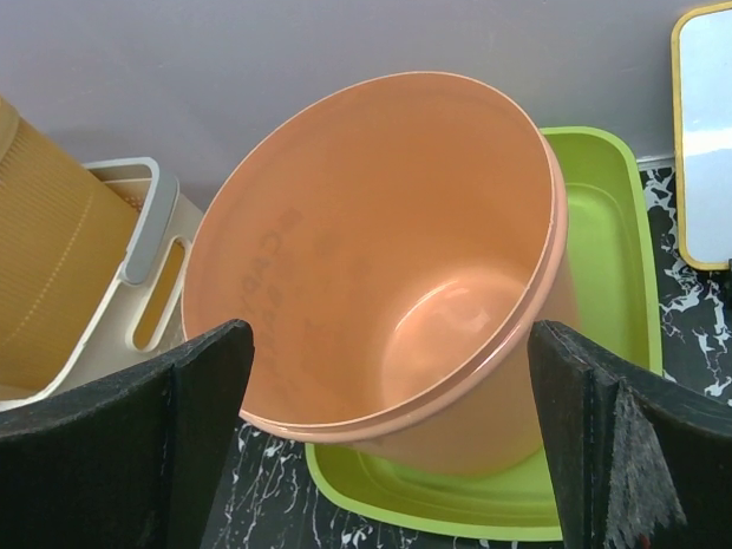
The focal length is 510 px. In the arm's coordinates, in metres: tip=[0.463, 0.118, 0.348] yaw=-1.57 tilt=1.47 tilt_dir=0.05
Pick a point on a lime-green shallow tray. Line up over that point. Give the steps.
Lime-green shallow tray: pixel (607, 242)
Spot straight below the gripper: (564, 502)
Gap right in the picture: about 0.080 m
Gap up in the picture: about 0.227 m
Picture right, in the arm's axes = (cos(yaw), sin(yaw)) = (cos(-1.57), sin(-1.57)) = (0.001, -1.000)
Picture up, in the arm's axes = (-sin(yaw), cos(yaw)) = (1.000, 0.001)
Move = gap right * picture right + gap up * picture up = 0.080 * (0.001, -1.000) + 0.227 * (1.000, 0.001) = (0.227, -0.080) m
Target = tip + move = (0.463, 0.118) + (0.227, -0.080) = (0.690, 0.038) m
Distance to move = sqrt(0.227^2 + (-0.080)^2) = 0.241 m
Already lined up (within 0.02 m)? 0.241 >= 0.02, so no
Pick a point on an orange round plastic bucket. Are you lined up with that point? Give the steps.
Orange round plastic bucket: pixel (390, 242)
Spot straight below the gripper: (564, 502)
Gap right in the picture: about -0.106 m
Gap up in the picture: about 0.212 m
Picture right, in the arm's axes = (cos(yaw), sin(yaw)) = (cos(-1.57), sin(-1.57)) = (0.001, -1.000)
Picture up, in the arm's axes = (-sin(yaw), cos(yaw)) = (1.000, 0.001)
Move = gap right * picture right + gap up * picture up = -0.106 * (0.001, -1.000) + 0.212 * (1.000, 0.001) = (0.212, 0.106) m
Target = tip + move = (0.463, 0.118) + (0.212, 0.106) = (0.675, 0.224) m
Distance to move = sqrt(0.212^2 + 0.106^2) = 0.237 m
Lined up (within 0.02 m)? 0.237 >= 0.02, so no
